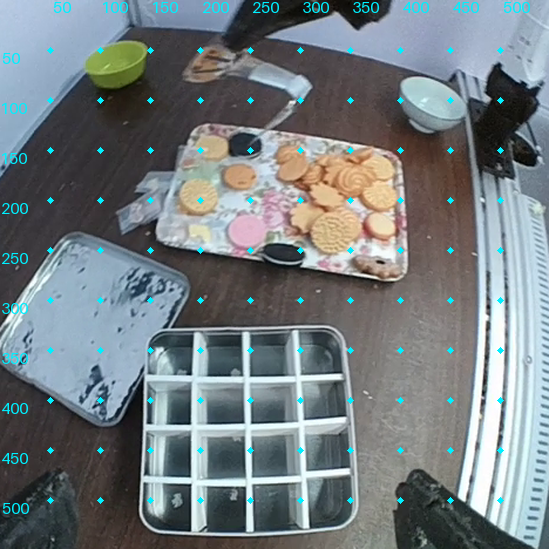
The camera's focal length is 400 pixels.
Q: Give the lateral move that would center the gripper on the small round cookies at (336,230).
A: Just about 111 mm right.
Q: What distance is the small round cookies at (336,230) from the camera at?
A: Approximately 427 mm.
